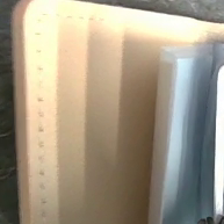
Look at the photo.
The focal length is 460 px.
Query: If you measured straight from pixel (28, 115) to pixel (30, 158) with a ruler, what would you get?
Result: Approximately 1.0 cm.
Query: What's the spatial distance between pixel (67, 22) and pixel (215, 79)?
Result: Approximately 4.6 cm.
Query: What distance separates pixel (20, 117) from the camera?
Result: Approximately 10.8 cm.
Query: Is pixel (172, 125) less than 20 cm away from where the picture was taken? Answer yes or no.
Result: Yes.
